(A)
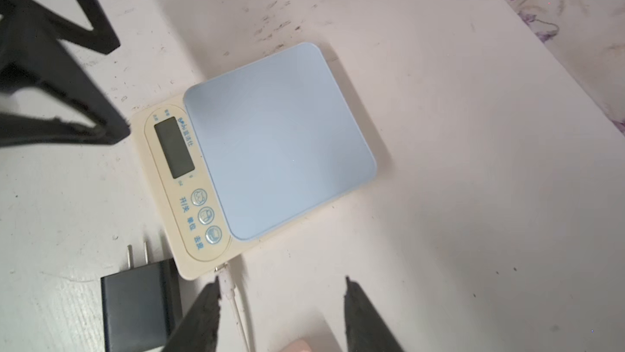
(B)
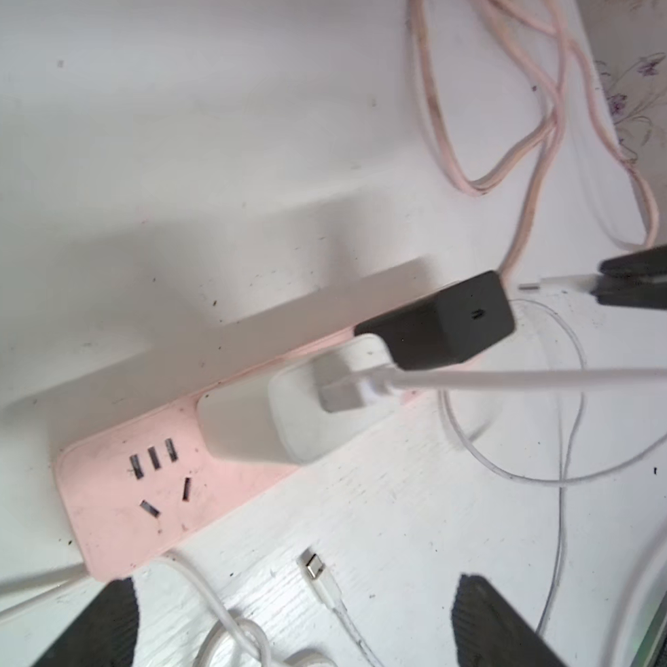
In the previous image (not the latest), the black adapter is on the left.
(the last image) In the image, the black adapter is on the right.
